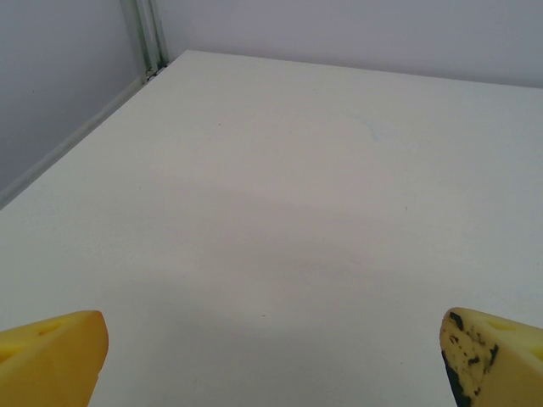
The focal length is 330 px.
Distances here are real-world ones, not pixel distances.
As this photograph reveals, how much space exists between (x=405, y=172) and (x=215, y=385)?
0.212 m

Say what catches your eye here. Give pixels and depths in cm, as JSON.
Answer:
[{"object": "frame post", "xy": [148, 38], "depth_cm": 42.5}]

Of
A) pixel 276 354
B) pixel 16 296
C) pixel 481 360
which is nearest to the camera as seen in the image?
pixel 481 360

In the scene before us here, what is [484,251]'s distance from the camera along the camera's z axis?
21.6 cm

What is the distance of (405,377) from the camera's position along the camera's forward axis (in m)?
0.161

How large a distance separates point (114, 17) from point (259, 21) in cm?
17.1

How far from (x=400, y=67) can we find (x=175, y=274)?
355mm

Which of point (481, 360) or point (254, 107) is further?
point (254, 107)

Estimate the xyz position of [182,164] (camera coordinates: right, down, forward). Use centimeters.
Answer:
(-7.2, -3.3, 28.1)

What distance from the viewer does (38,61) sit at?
0.314 m

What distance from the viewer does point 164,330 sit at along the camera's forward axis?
0.179m

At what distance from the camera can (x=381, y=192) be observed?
25.6cm

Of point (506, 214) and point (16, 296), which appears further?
point (506, 214)

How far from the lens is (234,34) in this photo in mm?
415

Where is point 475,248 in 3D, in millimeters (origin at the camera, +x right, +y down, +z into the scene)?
(136, 29, 217)

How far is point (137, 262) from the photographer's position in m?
0.210

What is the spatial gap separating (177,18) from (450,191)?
37.8 centimetres

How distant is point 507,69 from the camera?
37.1 cm
